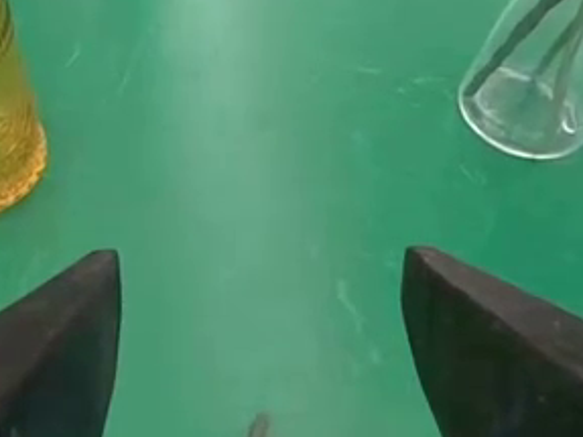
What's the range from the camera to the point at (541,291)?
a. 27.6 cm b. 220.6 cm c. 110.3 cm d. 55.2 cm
a. 27.6 cm
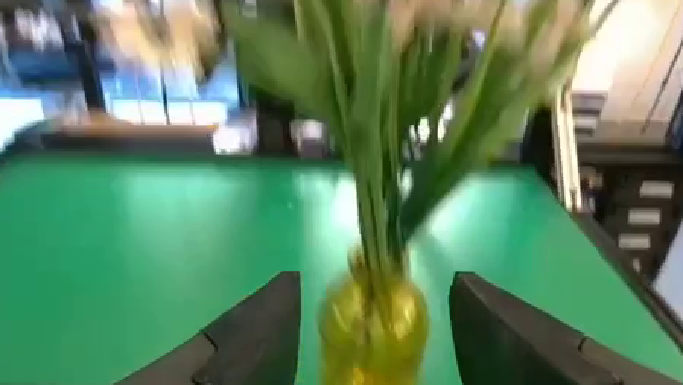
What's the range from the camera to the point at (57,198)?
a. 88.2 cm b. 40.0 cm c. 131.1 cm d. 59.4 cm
d. 59.4 cm
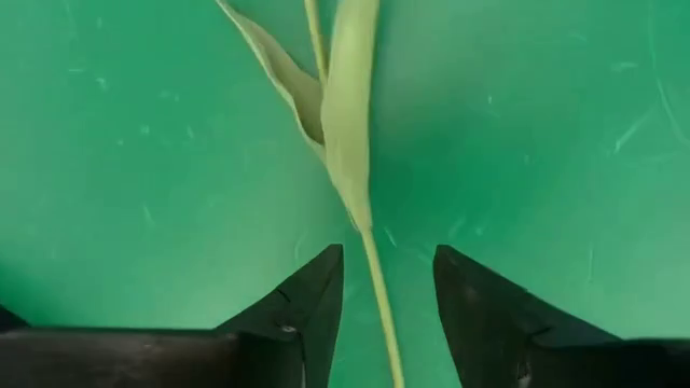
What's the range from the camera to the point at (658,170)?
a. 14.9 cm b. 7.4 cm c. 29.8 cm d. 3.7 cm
a. 14.9 cm
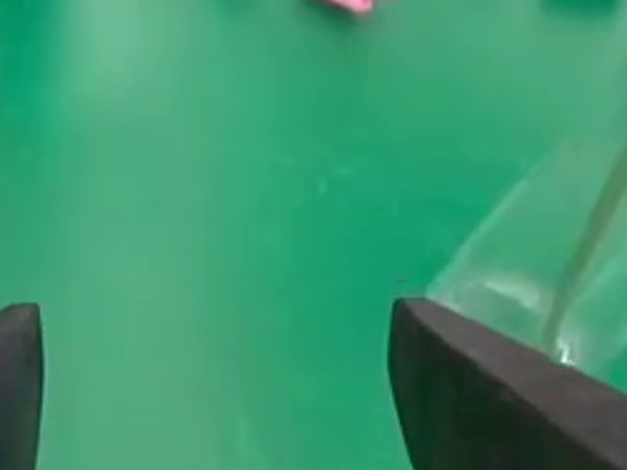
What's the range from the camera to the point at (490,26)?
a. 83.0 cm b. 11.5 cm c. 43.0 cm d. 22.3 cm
c. 43.0 cm
